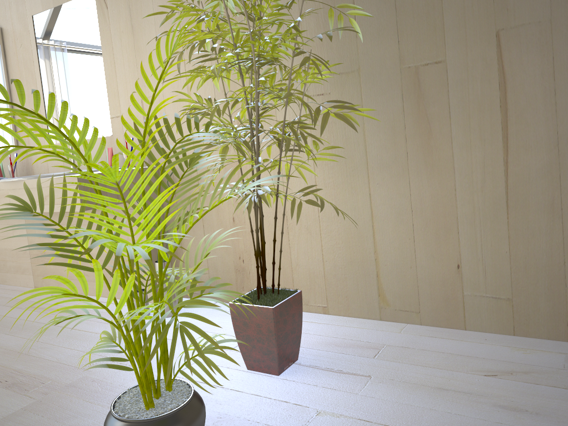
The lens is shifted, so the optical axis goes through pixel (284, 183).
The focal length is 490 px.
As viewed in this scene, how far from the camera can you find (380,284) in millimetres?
2183

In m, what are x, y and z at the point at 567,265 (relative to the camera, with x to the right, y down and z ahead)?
(1.03, 0.30, 1.79)

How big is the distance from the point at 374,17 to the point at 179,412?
164 cm

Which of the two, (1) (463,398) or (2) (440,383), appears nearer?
(1) (463,398)

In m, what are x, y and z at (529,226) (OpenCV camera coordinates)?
(0.92, 0.16, 1.84)

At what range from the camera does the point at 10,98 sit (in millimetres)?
3522

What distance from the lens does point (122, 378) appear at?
188 cm

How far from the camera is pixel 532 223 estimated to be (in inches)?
72.0

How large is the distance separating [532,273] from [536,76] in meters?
0.73

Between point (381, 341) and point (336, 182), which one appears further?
point (336, 182)

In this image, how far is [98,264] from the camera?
1042 mm

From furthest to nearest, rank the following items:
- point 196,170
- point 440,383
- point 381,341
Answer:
point 381,341
point 440,383
point 196,170

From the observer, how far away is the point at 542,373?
161 cm

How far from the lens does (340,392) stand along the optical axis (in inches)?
63.5

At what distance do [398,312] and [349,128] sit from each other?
2.74 feet

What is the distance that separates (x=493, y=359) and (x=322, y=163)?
41.4 inches

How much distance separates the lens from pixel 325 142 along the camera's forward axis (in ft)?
7.36

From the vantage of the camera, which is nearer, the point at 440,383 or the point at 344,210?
the point at 440,383

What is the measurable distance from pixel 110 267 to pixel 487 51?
2346mm

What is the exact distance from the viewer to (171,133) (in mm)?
1388

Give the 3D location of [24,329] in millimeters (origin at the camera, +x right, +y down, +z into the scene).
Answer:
(-1358, 763, 2571)

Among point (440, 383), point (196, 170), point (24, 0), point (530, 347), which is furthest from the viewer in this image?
point (24, 0)

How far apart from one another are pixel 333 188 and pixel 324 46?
0.64 meters
